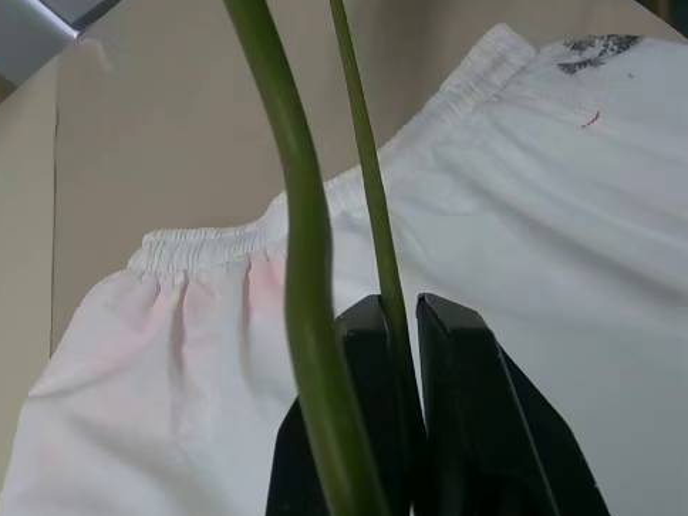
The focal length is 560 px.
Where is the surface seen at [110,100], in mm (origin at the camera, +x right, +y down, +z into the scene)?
(-203, -137, 493)

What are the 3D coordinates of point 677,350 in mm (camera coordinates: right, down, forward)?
(107, 30, 177)

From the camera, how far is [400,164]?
0.870ft

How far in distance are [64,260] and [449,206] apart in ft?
0.962

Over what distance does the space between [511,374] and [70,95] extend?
1.894 ft

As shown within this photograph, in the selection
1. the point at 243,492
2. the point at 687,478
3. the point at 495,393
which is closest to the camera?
the point at 495,393

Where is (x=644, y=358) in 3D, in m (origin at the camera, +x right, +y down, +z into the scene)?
(0.098, 0.033, 0.181)

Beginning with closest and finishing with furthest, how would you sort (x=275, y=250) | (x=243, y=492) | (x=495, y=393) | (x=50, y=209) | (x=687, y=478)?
(x=495, y=393) → (x=687, y=478) → (x=243, y=492) → (x=275, y=250) → (x=50, y=209)

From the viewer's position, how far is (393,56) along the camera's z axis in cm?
32.6

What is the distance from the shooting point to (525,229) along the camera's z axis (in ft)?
0.722

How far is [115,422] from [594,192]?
0.230m

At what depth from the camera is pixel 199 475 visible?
0.227 m

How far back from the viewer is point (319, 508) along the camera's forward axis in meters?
0.060

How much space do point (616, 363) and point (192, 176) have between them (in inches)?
11.05

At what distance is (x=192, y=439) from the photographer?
9.38 inches

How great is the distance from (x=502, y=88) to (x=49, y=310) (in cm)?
31.9

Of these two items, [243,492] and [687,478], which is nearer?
[687,478]

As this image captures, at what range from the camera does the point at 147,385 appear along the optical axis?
0.264 m

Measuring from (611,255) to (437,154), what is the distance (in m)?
0.091

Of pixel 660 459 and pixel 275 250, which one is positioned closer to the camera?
pixel 660 459

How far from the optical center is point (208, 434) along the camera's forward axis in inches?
9.27

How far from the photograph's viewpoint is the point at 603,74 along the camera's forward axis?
21.8cm
